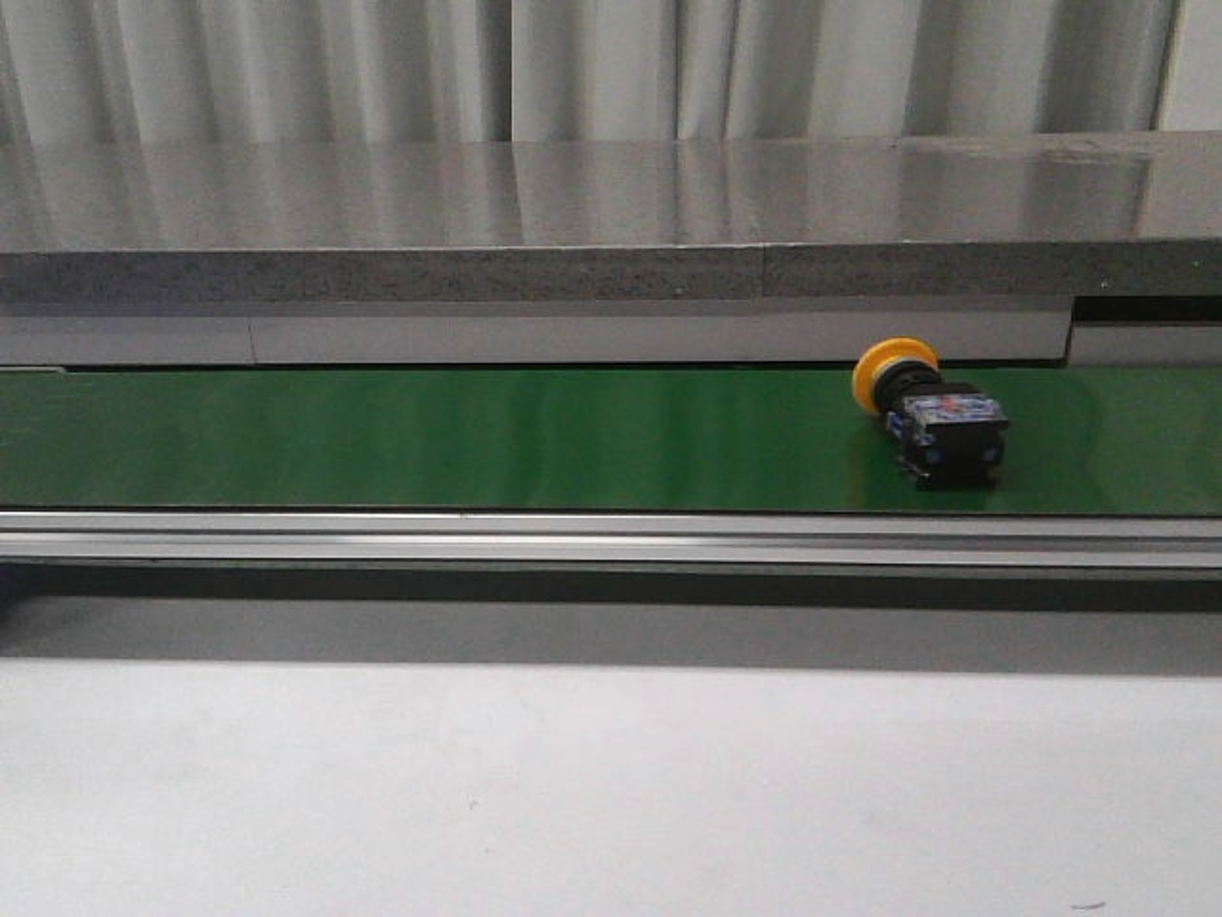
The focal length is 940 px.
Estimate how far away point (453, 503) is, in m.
0.36
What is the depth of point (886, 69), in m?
1.19
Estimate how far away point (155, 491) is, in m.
0.37
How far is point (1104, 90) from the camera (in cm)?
121.4
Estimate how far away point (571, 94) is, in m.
1.25
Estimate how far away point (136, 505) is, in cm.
36.8
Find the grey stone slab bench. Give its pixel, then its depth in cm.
(86, 222), 130.2 cm
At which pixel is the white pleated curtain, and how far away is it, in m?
(73, 71), 1.258 m
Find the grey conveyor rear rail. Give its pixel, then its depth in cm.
(1089, 329), 66.9 cm
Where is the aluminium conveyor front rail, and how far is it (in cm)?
(312, 539), 36.9 cm
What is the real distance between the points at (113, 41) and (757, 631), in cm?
134.1
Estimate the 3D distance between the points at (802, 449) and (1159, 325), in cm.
42.1
